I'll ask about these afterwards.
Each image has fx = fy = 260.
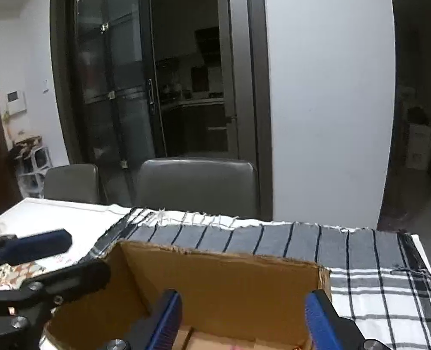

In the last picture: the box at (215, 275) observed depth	0.26 meters.
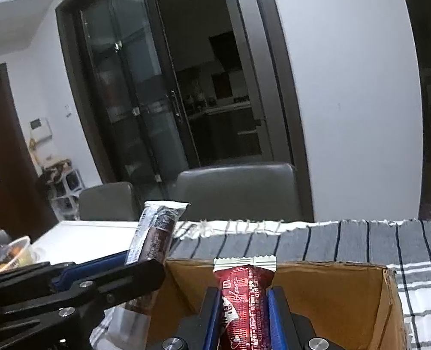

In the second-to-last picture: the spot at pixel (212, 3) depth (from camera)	3.02 meters.
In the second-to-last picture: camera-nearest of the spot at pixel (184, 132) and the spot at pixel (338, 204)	The spot at pixel (338, 204).
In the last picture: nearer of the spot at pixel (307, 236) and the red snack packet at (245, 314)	The red snack packet at (245, 314).
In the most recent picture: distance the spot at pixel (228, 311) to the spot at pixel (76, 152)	2.27 meters.
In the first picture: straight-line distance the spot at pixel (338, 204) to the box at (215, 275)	1.20 meters.
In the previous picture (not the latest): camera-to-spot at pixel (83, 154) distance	1.97 meters.
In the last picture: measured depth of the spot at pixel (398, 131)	1.00 meters.
